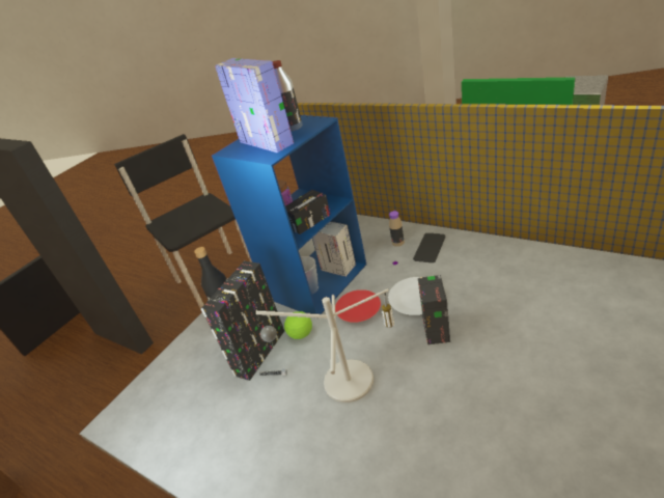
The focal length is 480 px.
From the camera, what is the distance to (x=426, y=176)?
170.9 centimetres

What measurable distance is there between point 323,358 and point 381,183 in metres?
0.78

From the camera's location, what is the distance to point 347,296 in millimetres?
1510

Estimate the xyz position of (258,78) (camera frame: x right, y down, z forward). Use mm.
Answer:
(-172, -401, 1122)

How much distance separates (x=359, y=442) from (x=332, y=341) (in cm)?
25.0

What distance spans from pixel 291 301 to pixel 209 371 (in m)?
0.32

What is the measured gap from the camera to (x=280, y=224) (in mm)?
1298

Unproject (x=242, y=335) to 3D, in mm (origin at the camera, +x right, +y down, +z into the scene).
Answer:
(-240, 232, 1276)

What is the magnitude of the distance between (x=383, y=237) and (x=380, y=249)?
0.247 ft

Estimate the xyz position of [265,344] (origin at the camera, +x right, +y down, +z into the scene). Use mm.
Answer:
(-193, 277, 1377)

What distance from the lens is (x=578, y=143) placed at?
1373 millimetres

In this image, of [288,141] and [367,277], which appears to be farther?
[367,277]

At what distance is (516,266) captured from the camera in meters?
1.49

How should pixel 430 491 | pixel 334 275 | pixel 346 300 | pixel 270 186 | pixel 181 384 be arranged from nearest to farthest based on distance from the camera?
1. pixel 430 491
2. pixel 270 186
3. pixel 181 384
4. pixel 346 300
5. pixel 334 275

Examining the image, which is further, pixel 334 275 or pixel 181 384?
pixel 334 275

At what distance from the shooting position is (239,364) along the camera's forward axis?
1.30 m

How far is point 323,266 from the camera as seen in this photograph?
1641 millimetres

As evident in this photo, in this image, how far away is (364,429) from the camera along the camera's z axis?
1.14 metres

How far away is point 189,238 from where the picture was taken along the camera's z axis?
2.56 meters

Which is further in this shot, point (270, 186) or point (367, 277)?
point (367, 277)

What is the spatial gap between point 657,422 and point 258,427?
90.0cm

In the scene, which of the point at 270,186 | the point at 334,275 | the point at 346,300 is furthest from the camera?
the point at 334,275

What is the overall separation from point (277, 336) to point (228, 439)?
332mm
